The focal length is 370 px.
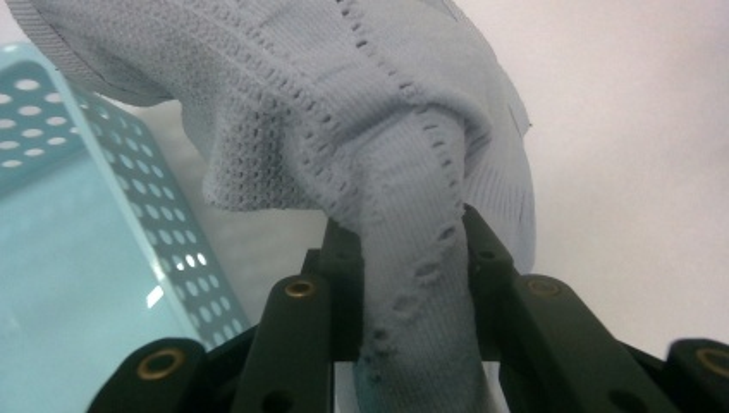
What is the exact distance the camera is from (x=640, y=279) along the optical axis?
0.252 metres

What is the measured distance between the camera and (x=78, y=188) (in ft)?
0.800

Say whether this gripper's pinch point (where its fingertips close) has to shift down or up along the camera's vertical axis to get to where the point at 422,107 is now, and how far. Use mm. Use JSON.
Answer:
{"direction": "up", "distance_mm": 30}

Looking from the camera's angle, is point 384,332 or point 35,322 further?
point 35,322

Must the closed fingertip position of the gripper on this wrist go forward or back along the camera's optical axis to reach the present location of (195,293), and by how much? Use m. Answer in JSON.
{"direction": "forward", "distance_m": 0.070}

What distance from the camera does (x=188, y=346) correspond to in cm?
6.1

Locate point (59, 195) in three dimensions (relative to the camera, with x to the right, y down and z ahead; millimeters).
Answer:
(-201, -8, 243)

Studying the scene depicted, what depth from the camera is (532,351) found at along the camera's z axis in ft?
0.203

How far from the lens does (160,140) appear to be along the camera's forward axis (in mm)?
249

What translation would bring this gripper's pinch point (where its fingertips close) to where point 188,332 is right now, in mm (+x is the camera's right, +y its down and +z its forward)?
(-85, 47, 46)

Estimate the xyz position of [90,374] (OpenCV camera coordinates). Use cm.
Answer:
(-17.7, 10.8, 23.9)

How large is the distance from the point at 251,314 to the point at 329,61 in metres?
0.201

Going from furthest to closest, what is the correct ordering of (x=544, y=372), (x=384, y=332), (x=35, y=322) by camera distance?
(x=35, y=322) > (x=384, y=332) > (x=544, y=372)

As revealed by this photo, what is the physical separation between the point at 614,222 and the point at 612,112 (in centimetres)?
7.6

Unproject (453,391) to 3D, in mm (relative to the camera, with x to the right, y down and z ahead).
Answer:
(18, 38, 77)

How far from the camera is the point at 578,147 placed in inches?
10.02

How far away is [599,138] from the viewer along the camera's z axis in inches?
10.05

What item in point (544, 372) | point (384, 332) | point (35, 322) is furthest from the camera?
point (35, 322)

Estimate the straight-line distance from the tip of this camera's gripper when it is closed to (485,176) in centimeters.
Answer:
3.5

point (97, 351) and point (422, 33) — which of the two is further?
point (97, 351)

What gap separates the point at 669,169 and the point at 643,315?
0.102 m

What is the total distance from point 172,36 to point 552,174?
0.790 feet

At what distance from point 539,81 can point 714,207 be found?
0.488 feet

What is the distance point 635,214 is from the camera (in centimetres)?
25.4

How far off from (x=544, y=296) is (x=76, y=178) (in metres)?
0.286

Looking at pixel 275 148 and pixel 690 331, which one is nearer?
pixel 275 148

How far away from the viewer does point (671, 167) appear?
25.6 cm
